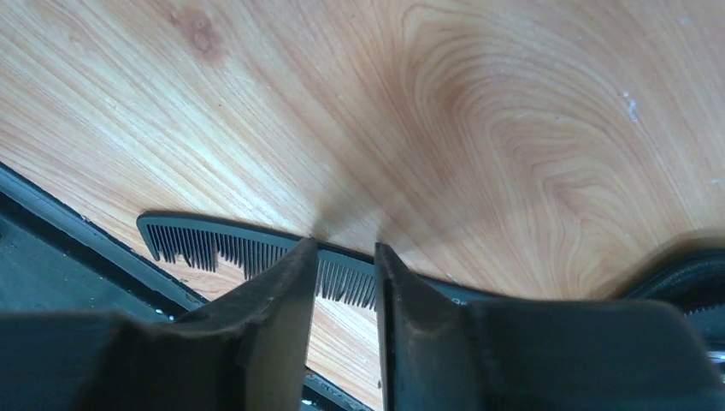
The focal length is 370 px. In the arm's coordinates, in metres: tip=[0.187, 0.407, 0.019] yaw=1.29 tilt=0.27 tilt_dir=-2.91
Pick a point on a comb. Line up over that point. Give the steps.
Comb: at (204, 239)
Where the gripper would land: (345, 242)
Offset right in the image ~ -0.062 m
Offset up in the image ~ -0.003 m
Image right, in the arm's axes = (cos(yaw), sin(yaw)) = (cos(1.29), sin(1.29)) = (0.277, 0.961)
Image up, in the arm's axes = (-sin(yaw), cos(yaw)) = (-0.961, 0.277)
Move = offset right * image right + offset up * image up = -0.062 * (0.277, 0.961) + (-0.003) * (-0.961, 0.277) = (-0.014, -0.060) m
New position = tip + move = (0.187, 0.407) + (-0.014, -0.060) = (0.173, 0.347) m
Length of the move = sqrt((-0.014)**2 + (-0.060)**2) = 0.062 m
Lined up already (within 0.02 m)? 0.062 >= 0.02, so no
